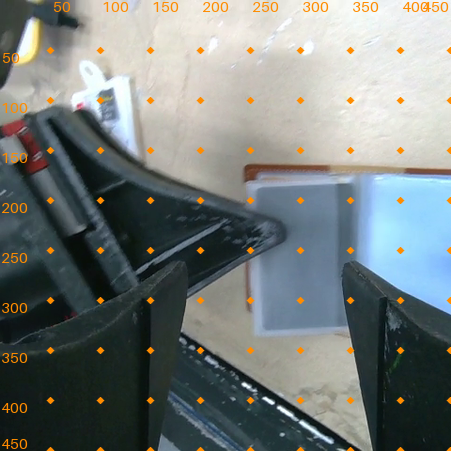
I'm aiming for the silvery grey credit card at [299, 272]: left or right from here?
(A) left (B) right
(B)
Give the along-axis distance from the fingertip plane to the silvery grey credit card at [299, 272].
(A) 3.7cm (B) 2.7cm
(A)
